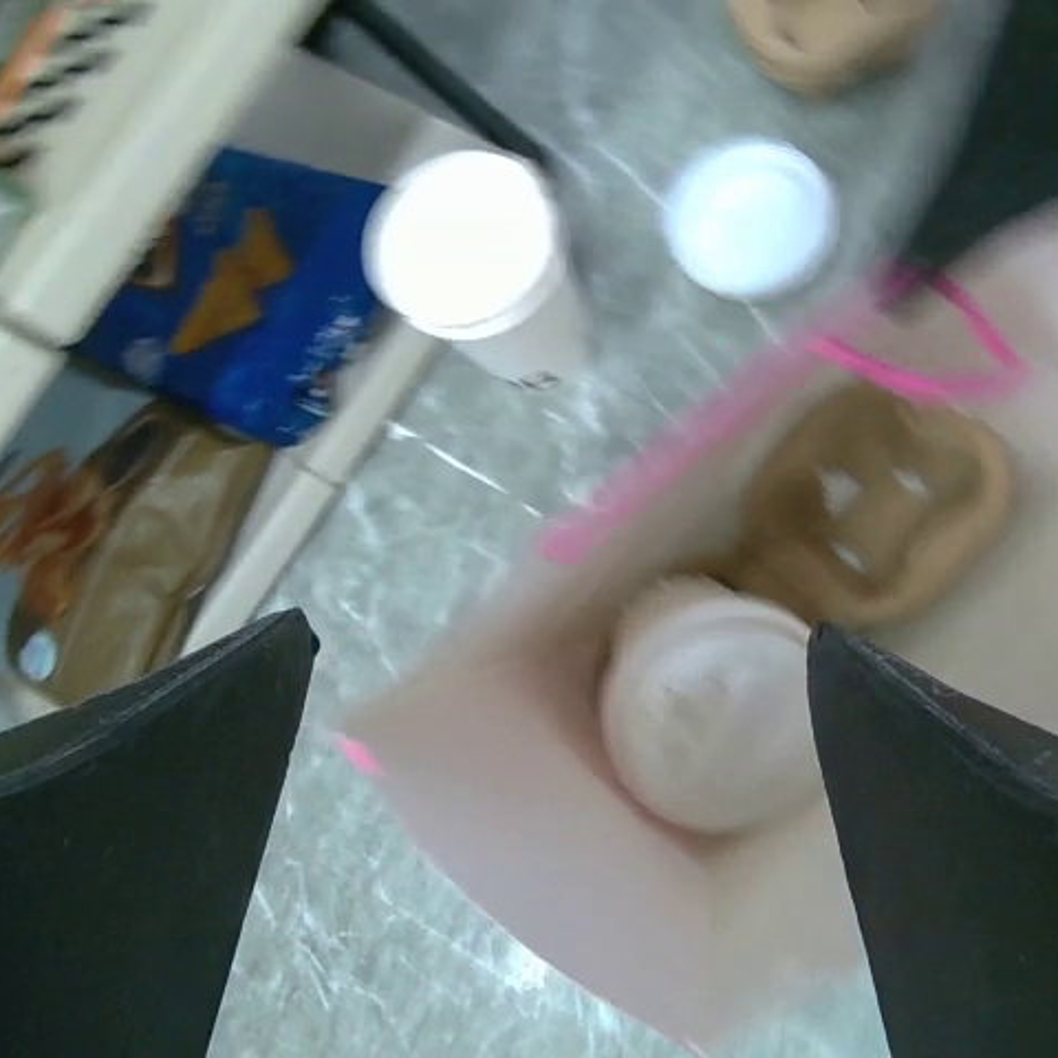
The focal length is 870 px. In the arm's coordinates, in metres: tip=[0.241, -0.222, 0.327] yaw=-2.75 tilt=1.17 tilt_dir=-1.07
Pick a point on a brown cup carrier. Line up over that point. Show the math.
Brown cup carrier: at (873, 505)
Going straight down, the gripper lands at: (699, 708)
Offset right in the picture ≈ 0.072 m
Offset up in the picture ≈ 0.102 m
Picture right, in the arm's axes = (cos(yaw), sin(yaw)) = (cos(-2.75), sin(-2.75)) = (-0.924, -0.382)
Picture up, in the arm's axes = (-sin(yaw), cos(yaw)) = (0.382, -0.924)
Move = offset right · picture right + offset up · picture up = 0.072 · (-0.924, -0.382) + 0.102 · (0.382, -0.924) = (-0.028, -0.122) m
Target = tip + move = (0.241, -0.222) + (-0.028, -0.122) = (0.213, -0.344) m
Length of the move = √((-0.028)² + (-0.122)²) = 0.125 m
Lined up before moving (within 0.02 m)? 0.125 ≥ 0.02, so no
